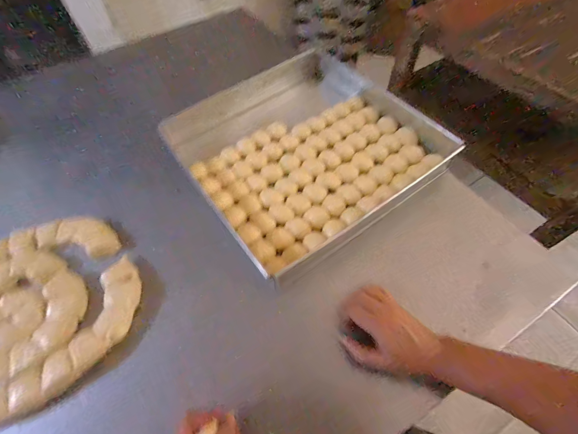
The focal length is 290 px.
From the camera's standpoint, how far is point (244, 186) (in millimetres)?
535

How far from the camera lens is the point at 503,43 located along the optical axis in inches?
16.19

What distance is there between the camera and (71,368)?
0.378 metres

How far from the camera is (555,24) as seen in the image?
32.6 cm

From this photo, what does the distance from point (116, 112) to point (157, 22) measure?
1.221 metres

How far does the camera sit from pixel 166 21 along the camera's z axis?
5.959ft

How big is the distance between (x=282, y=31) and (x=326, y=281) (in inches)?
38.92

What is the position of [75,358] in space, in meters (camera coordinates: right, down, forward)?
(-0.282, 0.187, 0.384)

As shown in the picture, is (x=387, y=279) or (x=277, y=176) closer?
(x=387, y=279)

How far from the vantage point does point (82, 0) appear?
1.505 meters

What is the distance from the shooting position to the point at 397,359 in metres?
0.346

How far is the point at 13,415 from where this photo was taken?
356 millimetres

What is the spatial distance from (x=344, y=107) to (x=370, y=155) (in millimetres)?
142

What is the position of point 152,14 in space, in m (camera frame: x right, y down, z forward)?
(-0.820, -1.222, 1.755)

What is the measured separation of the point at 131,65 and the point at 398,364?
116.5 cm

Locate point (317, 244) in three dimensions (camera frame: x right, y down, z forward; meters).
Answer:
(0.045, 0.043, 0.461)

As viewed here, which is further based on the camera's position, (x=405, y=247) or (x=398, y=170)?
(x=398, y=170)

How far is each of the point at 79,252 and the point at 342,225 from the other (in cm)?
44.0

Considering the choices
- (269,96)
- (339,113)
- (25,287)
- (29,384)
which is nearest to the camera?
(29,384)

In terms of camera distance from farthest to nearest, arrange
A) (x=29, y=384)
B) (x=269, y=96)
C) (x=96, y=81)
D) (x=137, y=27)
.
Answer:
1. (x=137, y=27)
2. (x=96, y=81)
3. (x=269, y=96)
4. (x=29, y=384)

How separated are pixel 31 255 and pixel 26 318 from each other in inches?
4.48

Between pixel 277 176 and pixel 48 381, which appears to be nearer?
pixel 48 381

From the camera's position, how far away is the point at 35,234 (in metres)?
0.504
